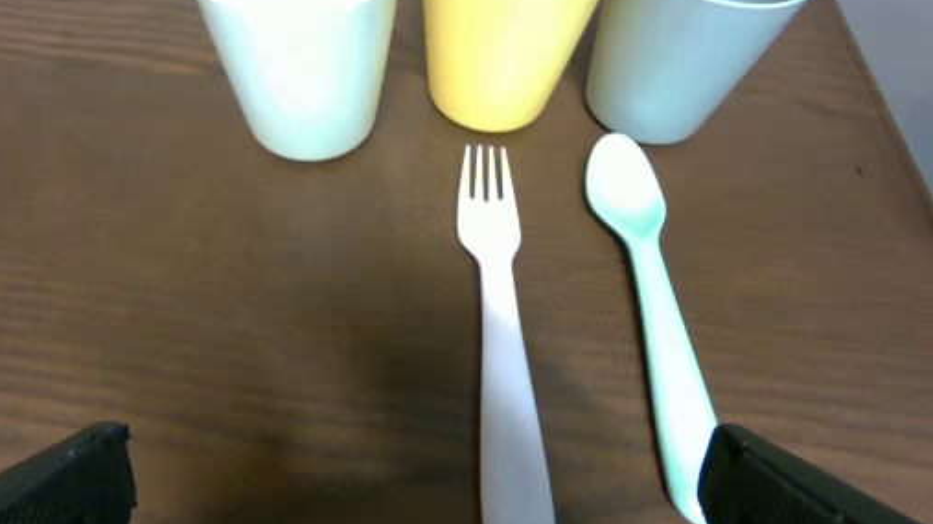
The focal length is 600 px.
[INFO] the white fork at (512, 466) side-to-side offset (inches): 1.3 right
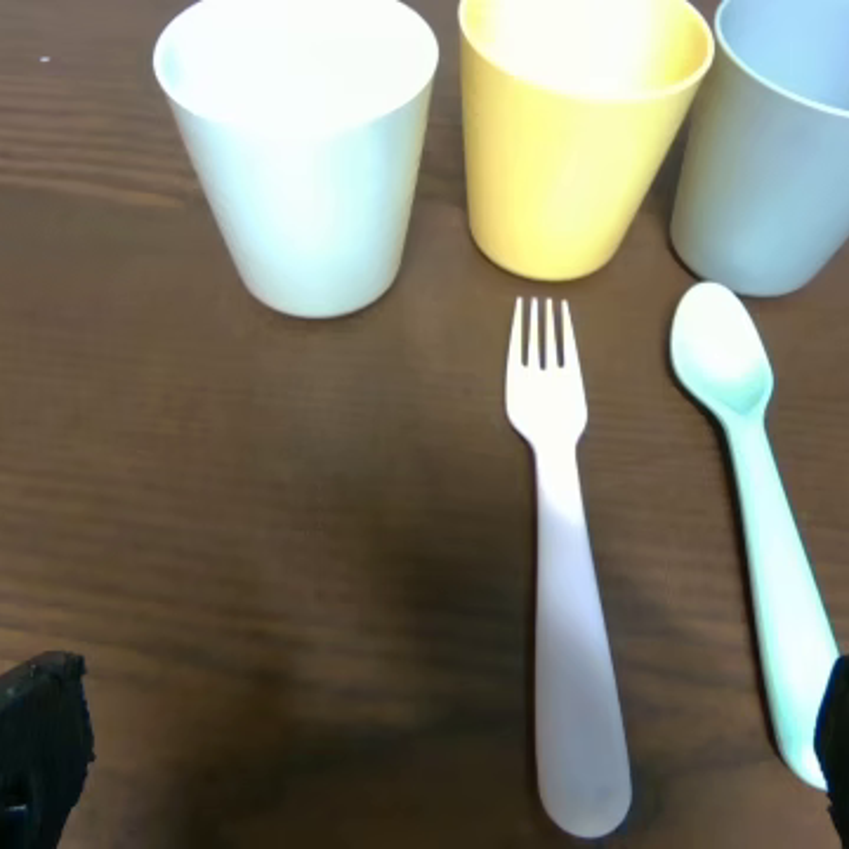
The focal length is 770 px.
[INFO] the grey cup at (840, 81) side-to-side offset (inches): 5.4 right
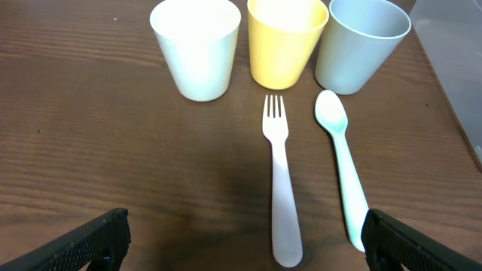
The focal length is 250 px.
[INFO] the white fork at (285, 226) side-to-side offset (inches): 1.3 right
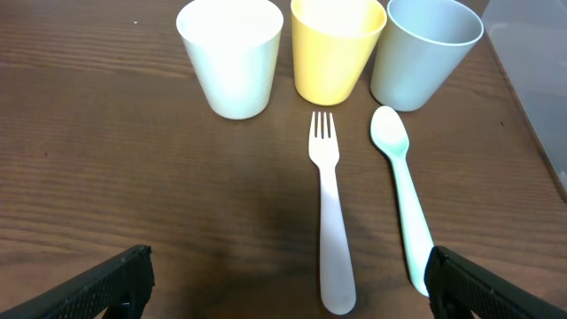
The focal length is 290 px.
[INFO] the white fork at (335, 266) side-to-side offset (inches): 1.3 right
